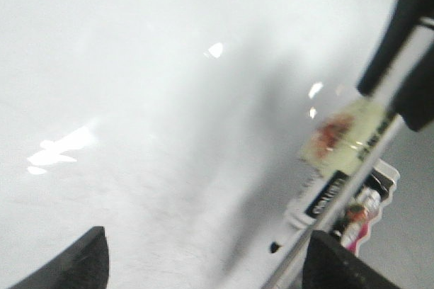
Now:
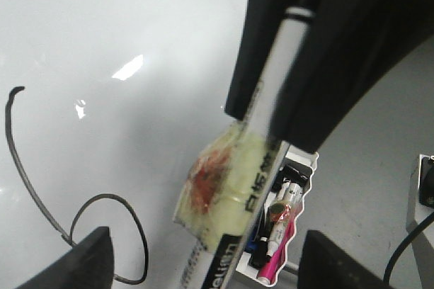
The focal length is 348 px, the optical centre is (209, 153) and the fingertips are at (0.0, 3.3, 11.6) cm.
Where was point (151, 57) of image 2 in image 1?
[291, 43]
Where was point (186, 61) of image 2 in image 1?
[321, 49]
